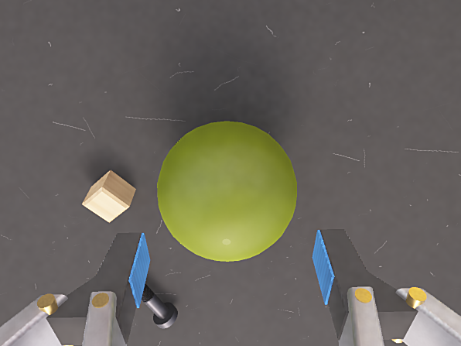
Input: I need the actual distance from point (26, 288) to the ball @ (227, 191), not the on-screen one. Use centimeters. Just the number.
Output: 22.3
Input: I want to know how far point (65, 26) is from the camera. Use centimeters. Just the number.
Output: 15.3
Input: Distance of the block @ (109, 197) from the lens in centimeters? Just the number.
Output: 18.6
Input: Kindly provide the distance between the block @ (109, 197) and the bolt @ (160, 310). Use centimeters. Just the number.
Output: 11.8
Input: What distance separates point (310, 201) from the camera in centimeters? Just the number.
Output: 21.3
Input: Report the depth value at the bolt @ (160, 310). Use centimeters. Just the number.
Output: 25.9
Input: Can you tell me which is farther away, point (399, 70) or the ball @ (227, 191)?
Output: point (399, 70)
